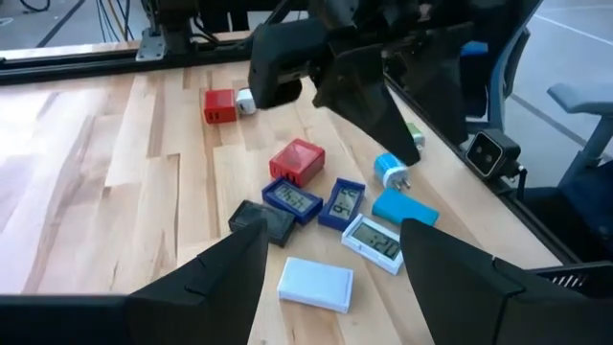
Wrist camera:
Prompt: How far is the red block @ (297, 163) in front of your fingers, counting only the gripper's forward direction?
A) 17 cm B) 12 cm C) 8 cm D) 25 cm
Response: D

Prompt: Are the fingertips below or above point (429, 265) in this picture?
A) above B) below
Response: A

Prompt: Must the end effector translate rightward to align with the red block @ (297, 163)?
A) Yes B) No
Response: B

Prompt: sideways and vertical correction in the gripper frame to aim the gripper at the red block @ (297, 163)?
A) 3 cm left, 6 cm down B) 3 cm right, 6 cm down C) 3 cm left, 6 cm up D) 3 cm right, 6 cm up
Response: A

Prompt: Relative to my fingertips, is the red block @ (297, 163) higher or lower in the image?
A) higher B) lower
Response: A

